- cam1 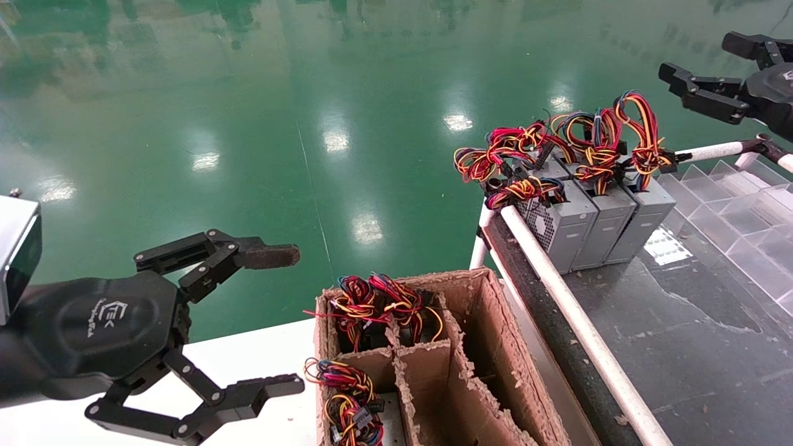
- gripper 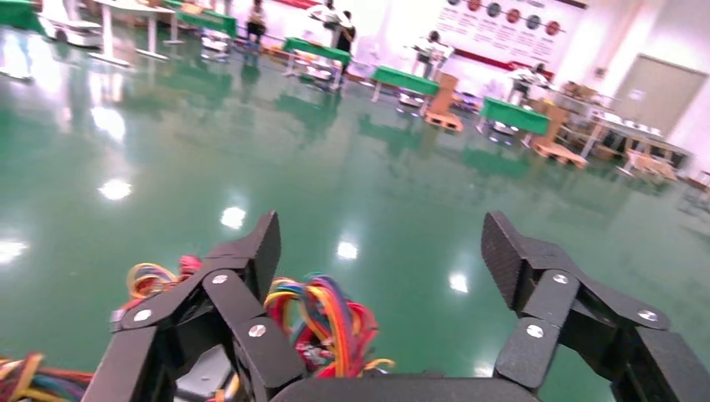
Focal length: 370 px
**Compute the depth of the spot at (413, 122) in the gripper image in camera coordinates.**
~4.28 m

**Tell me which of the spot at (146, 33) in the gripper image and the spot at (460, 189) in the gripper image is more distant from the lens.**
The spot at (146, 33) in the gripper image

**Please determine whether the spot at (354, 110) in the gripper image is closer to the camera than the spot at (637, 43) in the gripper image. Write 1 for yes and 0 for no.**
1

